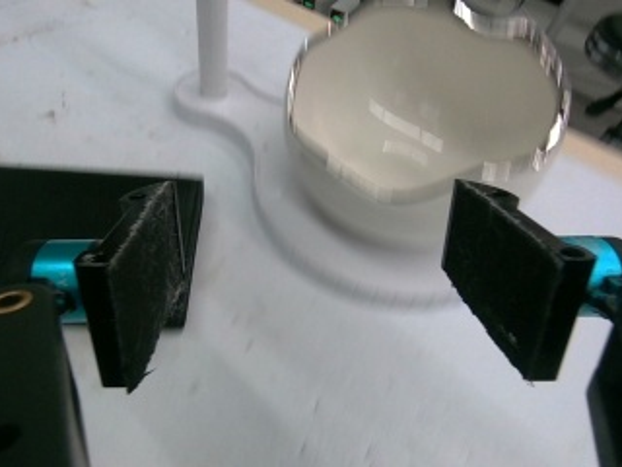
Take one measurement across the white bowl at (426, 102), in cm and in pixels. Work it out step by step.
Actual size ≈ 12.0 cm
Edge pixels: (286, 125), (564, 125)
Apparent size = 564 − 286 = 278 px
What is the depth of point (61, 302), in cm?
7.8
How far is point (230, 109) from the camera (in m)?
0.301
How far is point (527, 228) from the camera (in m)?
0.082
